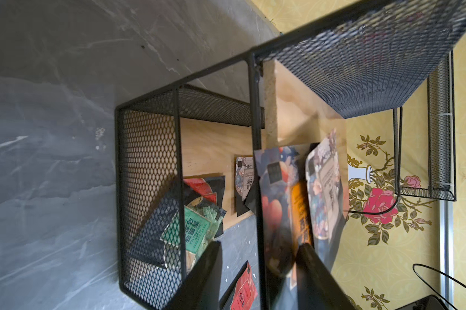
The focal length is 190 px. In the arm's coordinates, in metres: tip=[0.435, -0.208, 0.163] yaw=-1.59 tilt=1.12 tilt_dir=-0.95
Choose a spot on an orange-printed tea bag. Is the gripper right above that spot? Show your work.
Orange-printed tea bag: pixel (278, 205)
Spot straight below the gripper: (255, 252)
Gap right in the image ≈ -0.001 m
Gap up in the image ≈ 0.024 m
Image right, in the arm's axes = (cos(yaw), sin(yaw)) = (cos(-1.59), sin(-1.59)) = (-0.019, -1.000)
Image up, in the arm's axes = (-sin(yaw), cos(yaw)) = (1.000, -0.019)
Move = gap right · image right + gap up · image up = -0.001 · (-0.019, -1.000) + 0.024 · (1.000, -0.019) = (0.024, 0.001) m
Target = tip + move = (0.435, -0.208) + (0.024, 0.001) = (0.459, -0.207) m
Length of the move = √(0.024² + 0.001²) = 0.024 m
Lined up (within 0.02 m)? 0.024 ≥ 0.02, so no
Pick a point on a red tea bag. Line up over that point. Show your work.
Red tea bag: pixel (208, 187)
Spot straight below the gripper: (255, 252)
Gap right in the image ≈ 0.094 m (as if seen from straight overhead; perspective puts the point's pixel left of the landing spot)
Gap up in the image ≈ 0.017 m
Image right, in the arm's axes = (cos(yaw), sin(yaw)) = (cos(-1.59), sin(-1.59)) = (-0.019, -1.000)
Image up, in the arm's axes = (-sin(yaw), cos(yaw)) = (1.000, -0.019)
Move = gap right · image right + gap up · image up = 0.094 · (-0.019, -1.000) + 0.017 · (1.000, -0.019) = (0.015, -0.094) m
Target = tip + move = (0.435, -0.208) + (0.015, -0.094) = (0.450, -0.302) m
Length of the move = √(0.015² + (-0.094)²) = 0.095 m
Lined up before moving (within 0.02 m)? 0.095 ≥ 0.02, so no
